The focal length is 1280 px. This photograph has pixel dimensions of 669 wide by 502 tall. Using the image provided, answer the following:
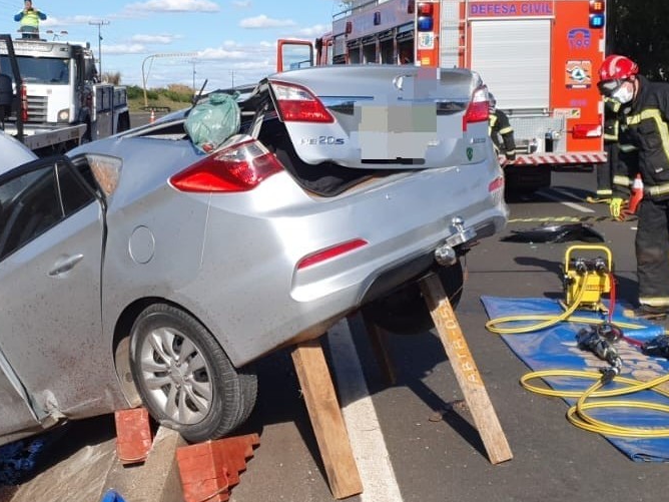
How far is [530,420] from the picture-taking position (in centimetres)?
660

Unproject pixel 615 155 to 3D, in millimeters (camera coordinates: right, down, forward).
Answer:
(2058, -697, 9540)

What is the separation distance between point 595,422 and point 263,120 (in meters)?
2.25

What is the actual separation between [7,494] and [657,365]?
3.80 m

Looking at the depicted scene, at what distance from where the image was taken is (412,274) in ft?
18.0

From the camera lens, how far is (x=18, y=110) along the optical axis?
49.0 feet

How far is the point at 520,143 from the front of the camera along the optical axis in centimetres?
1751

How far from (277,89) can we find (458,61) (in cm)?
1264

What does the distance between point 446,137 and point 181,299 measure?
1.44m

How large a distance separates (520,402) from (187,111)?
2476mm

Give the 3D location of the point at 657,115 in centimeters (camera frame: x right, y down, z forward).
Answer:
(220, -92, 888)

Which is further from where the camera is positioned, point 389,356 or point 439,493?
point 389,356

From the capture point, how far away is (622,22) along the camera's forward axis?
4340 centimetres

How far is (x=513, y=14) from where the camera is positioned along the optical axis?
17.7 meters

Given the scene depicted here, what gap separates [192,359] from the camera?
17.9 feet

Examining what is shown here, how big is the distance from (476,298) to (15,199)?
189 inches

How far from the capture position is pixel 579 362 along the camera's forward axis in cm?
778

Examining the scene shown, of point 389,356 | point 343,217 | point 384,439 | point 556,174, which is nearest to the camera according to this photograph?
point 343,217

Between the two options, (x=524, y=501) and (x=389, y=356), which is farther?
(x=389, y=356)

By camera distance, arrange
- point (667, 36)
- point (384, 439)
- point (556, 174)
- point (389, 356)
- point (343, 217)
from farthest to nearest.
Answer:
point (667, 36) → point (556, 174) → point (389, 356) → point (384, 439) → point (343, 217)

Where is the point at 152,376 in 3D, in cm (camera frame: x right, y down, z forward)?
(-80, 55, 558)

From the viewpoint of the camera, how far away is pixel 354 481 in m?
5.46

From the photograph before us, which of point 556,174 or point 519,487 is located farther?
point 556,174
